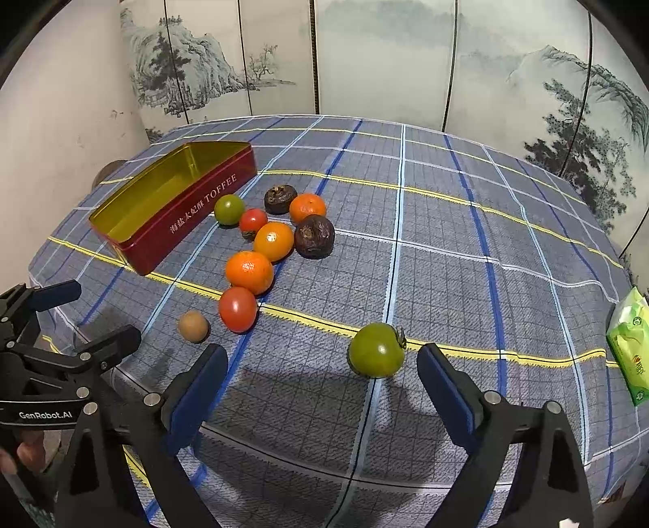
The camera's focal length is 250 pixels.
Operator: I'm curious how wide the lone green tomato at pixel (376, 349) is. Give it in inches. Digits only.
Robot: 1.5
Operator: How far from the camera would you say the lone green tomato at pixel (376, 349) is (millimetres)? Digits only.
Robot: 145
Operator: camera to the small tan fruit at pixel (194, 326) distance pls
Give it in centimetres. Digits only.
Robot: 17.0
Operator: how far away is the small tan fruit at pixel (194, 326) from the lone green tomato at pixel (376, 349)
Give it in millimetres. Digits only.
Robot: 133
